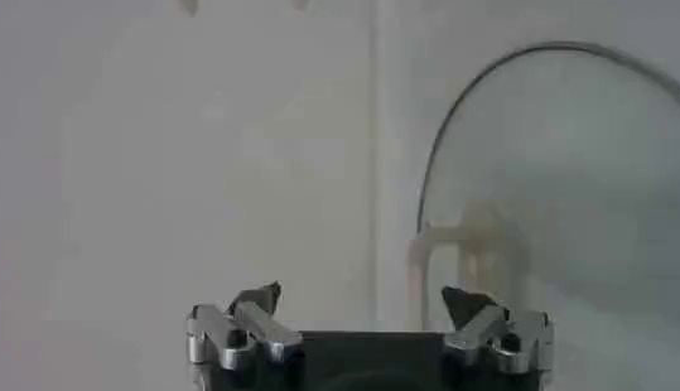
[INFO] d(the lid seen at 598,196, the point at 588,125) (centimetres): 3.5
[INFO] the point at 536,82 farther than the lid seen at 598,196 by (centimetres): 3.5
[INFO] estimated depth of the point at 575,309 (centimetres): 21.8
